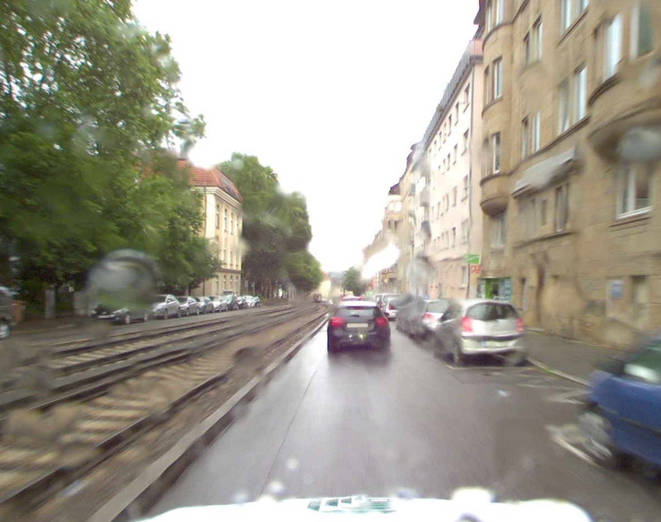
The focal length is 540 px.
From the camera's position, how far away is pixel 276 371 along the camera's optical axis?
1055cm

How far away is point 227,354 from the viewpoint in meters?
14.5

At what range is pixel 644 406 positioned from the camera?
399 centimetres

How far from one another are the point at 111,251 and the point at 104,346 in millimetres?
10431

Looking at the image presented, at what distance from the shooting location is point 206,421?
621cm

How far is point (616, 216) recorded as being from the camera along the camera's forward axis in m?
14.0

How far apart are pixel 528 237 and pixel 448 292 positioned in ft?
56.1

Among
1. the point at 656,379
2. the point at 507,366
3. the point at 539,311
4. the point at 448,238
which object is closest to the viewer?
the point at 656,379

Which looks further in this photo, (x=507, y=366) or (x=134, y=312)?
(x=134, y=312)

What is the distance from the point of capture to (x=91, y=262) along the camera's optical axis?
24.6m

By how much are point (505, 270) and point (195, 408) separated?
18957mm

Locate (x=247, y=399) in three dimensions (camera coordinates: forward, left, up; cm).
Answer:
(765, 119, -196)

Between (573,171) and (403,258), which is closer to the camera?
(573,171)

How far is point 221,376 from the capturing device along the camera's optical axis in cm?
974

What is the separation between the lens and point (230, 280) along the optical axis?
2825 inches

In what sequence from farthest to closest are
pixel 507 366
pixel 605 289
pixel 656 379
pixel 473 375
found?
pixel 605 289
pixel 507 366
pixel 473 375
pixel 656 379

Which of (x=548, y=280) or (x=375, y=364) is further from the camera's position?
(x=548, y=280)

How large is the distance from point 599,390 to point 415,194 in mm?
55807

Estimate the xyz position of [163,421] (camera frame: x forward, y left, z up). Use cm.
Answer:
(655, 204, -195)

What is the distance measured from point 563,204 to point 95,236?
19489 mm

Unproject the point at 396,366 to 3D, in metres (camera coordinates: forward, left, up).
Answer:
(11.59, -1.46, -2.28)

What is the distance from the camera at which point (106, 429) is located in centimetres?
644

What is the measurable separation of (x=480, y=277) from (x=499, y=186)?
17.5ft
